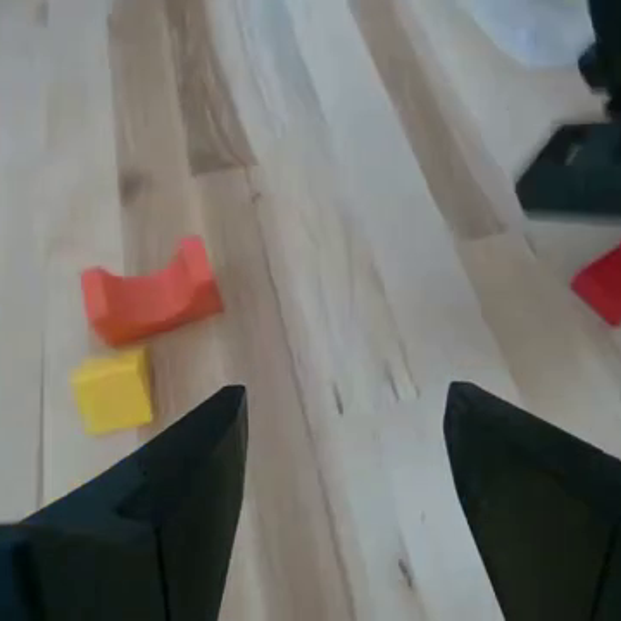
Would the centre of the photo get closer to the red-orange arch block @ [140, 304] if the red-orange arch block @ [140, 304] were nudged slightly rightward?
Yes
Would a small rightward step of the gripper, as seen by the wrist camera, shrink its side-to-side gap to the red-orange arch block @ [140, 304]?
No
